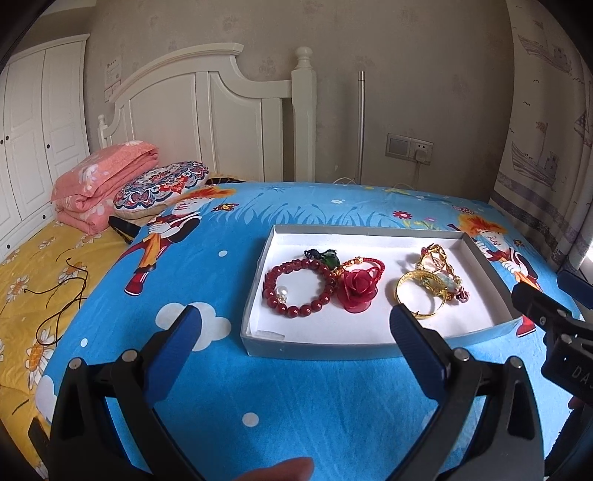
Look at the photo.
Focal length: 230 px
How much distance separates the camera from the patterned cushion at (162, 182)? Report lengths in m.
0.604 m

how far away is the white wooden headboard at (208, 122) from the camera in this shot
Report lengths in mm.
828 mm

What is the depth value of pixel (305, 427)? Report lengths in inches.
5.0 in

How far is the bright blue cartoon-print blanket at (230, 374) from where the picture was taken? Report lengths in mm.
163 mm

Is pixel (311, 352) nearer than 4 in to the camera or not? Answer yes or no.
no

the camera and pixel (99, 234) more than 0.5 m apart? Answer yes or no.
yes

